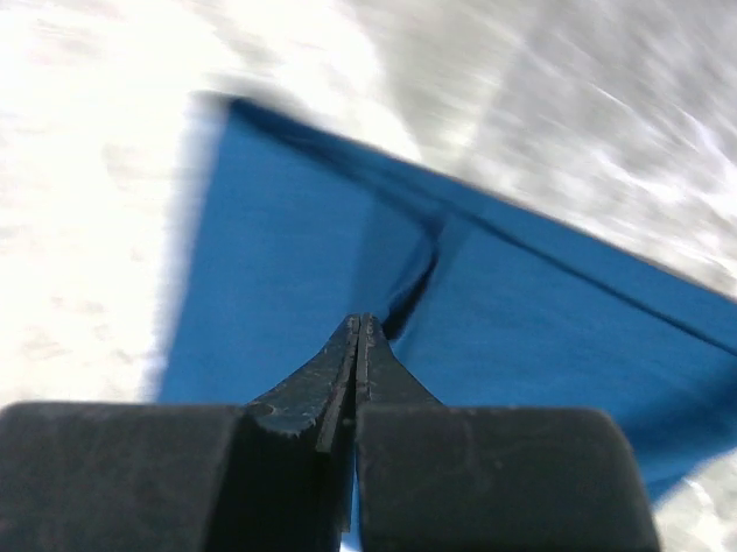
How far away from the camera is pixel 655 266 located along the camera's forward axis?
189 millimetres

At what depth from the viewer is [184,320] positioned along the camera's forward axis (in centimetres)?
28.4

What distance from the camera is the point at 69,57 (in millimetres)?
227

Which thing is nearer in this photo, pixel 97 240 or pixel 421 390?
pixel 421 390

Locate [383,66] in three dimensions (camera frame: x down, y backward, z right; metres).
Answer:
(-0.086, -0.187, 0.006)

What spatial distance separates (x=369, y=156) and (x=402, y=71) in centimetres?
3.8

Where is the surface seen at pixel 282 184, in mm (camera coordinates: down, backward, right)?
(-45, -223, -42)

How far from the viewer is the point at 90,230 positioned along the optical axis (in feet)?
0.90

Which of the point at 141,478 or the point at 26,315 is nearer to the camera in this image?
the point at 141,478

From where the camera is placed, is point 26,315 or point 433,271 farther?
point 26,315

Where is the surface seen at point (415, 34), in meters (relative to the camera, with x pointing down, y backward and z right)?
(-0.095, -0.178, 0.019)

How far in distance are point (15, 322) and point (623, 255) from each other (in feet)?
1.29

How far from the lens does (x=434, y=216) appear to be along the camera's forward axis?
0.682 ft

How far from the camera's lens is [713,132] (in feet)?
0.54

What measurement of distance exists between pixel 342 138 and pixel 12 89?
0.19 m

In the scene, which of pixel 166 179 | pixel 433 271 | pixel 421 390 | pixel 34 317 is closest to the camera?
pixel 421 390

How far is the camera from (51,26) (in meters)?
0.22

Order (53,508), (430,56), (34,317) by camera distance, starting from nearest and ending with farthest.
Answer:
(53,508), (430,56), (34,317)

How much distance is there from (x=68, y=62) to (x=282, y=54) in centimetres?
11.8

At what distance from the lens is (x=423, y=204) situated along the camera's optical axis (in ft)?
0.68

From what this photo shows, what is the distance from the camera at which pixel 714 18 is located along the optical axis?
15.0 cm

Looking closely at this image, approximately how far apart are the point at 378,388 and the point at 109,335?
0.937 feet

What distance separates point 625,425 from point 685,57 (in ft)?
0.55
